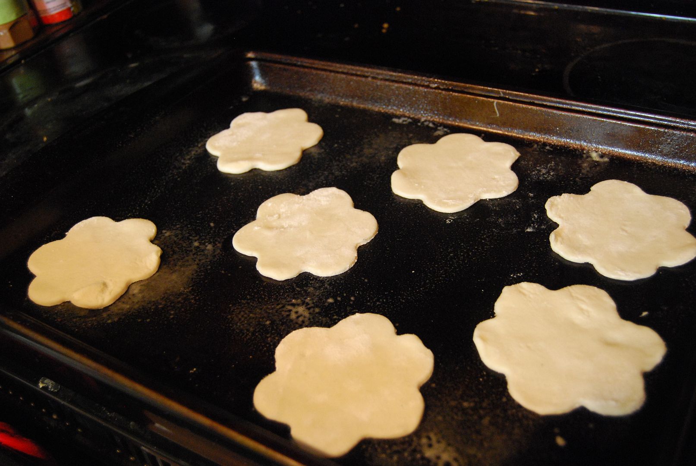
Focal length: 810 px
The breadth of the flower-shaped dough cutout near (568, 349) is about eighty millimetres.
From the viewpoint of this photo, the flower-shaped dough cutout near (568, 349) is three hundred sixty-six millimetres away.
